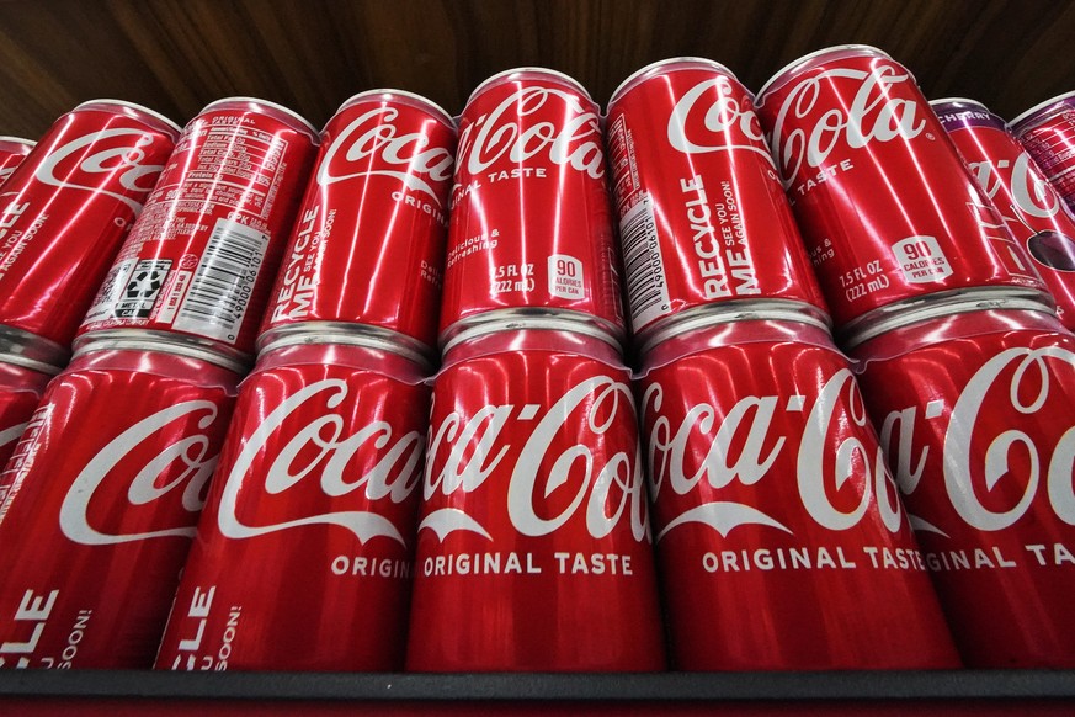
Please, the length of the barcode at pixel (644, 265)?
Answer:
3.7 cm.
Am I right that the red aluminum can at pixel (778, 509) is wider than 3 cm? Answer yes or no.
Answer:
Yes.
